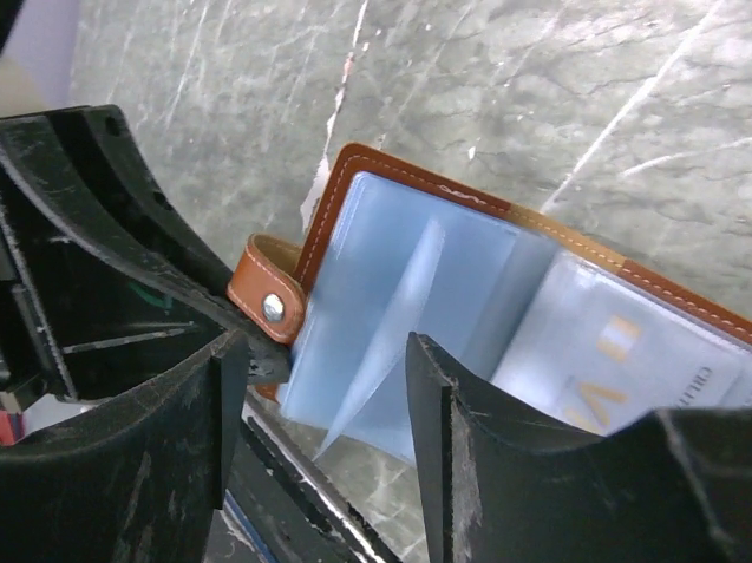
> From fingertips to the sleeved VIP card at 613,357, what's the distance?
approximately 0.084m
